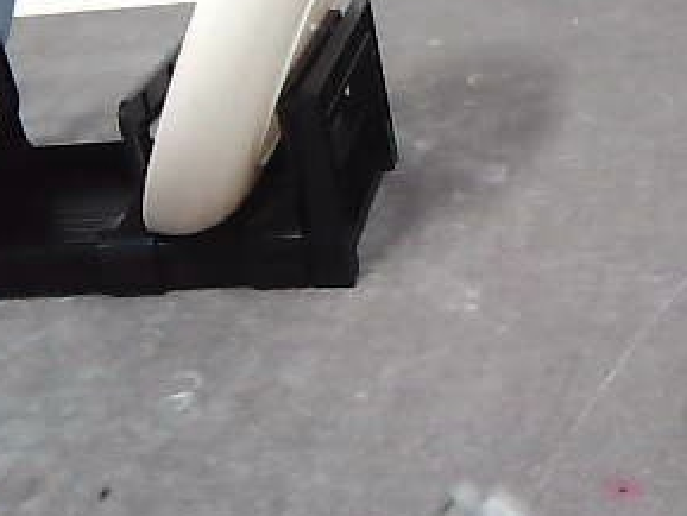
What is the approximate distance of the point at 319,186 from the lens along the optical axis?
411 millimetres

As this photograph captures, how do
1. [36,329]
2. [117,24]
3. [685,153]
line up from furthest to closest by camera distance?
[117,24]
[685,153]
[36,329]

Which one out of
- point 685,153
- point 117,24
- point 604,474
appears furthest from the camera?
point 117,24

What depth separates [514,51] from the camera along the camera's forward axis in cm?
62.7

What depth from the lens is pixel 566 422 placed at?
33.0 cm

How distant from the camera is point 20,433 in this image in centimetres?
37.9

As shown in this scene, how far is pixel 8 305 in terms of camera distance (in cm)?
46.1

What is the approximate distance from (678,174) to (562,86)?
0.127 metres

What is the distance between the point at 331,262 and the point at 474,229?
0.065m

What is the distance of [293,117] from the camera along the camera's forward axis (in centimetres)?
39.5

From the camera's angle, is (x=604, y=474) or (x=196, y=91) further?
(x=196, y=91)

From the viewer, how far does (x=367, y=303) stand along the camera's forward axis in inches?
16.27

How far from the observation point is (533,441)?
325 millimetres

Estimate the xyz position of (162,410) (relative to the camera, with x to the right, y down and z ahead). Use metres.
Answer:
(-0.061, 0.052, 0.375)

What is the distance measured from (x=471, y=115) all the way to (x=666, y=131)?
0.105 metres

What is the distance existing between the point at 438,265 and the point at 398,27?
30.5 centimetres

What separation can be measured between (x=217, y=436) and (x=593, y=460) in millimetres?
124

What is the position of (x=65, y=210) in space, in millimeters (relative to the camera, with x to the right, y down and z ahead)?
(-128, -21, 523)

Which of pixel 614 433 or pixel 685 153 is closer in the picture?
pixel 614 433

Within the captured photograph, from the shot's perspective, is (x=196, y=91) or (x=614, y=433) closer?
(x=614, y=433)

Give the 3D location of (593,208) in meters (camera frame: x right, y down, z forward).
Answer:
(0.105, -0.022, 0.446)

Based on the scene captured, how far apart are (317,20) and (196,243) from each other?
0.341 feet

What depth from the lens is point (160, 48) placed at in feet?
2.390
